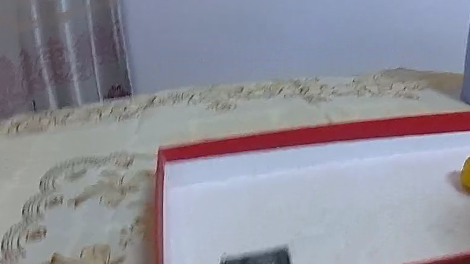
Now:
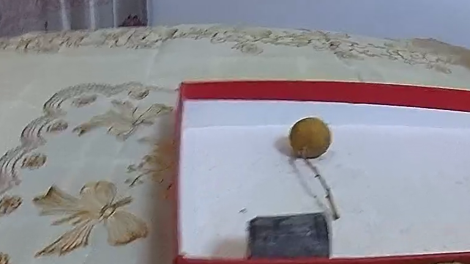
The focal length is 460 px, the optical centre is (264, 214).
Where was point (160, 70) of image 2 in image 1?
[142, 137]
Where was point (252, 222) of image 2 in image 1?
[222, 262]
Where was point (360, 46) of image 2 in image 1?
[329, 87]
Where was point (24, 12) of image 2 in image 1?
[11, 94]
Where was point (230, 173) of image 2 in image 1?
[211, 224]
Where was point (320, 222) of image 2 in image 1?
[282, 255]
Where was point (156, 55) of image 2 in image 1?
[138, 124]
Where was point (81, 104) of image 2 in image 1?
[73, 177]
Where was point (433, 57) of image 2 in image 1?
[400, 86]
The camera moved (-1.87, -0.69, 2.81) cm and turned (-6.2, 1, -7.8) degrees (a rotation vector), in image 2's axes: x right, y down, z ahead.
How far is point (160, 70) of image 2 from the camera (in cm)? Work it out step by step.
In image 1: (142, 137)
Lens distortion: too large to triangulate
Depth ≈ 42.3 cm
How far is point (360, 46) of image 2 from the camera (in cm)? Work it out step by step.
In image 1: (329, 87)
Lens distortion: too large to triangulate
Depth ≈ 56.8 cm
